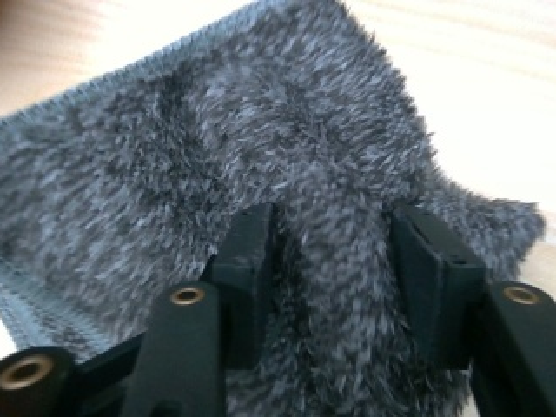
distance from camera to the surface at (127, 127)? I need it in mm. 111
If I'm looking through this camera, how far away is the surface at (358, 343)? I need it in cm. 8.6
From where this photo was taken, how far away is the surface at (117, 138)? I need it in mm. 109
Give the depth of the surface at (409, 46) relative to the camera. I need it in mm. 155
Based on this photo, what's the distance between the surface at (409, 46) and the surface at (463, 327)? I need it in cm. 12.6
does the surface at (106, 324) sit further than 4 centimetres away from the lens Yes
